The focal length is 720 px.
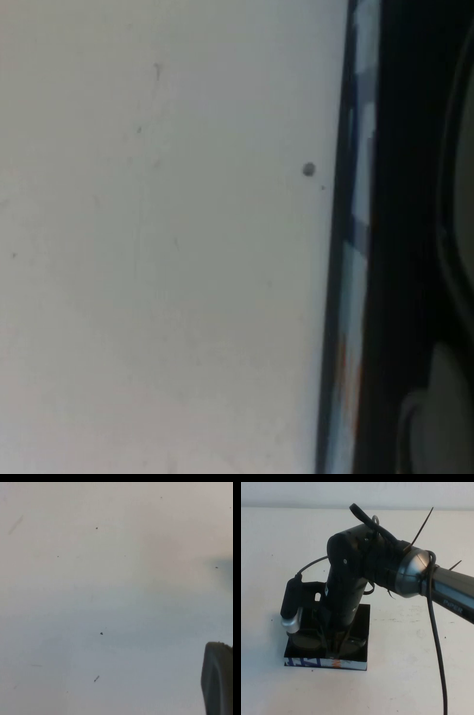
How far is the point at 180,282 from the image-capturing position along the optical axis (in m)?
0.200

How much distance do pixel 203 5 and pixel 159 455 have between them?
0.125 meters

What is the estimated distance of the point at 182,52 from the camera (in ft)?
0.637

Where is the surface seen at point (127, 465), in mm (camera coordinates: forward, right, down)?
(206, -32, 66)

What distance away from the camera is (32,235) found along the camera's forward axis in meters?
0.200

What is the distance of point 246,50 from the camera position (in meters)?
0.194

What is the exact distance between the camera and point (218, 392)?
0.665ft

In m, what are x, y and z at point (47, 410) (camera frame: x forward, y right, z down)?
(0.205, -0.055, 0.050)

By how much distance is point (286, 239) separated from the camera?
0.198 meters

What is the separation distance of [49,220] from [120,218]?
0.78 inches

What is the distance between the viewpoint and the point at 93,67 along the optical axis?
19.5 cm

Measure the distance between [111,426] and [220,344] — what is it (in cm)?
4.0

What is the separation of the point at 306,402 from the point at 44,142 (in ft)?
0.335

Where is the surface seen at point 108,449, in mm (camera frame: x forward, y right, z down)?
(206, -37, 61)

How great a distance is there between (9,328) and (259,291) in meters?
0.071

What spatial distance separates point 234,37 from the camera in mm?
193

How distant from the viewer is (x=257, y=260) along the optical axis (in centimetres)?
19.9

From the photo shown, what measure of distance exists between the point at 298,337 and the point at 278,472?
0.130 feet
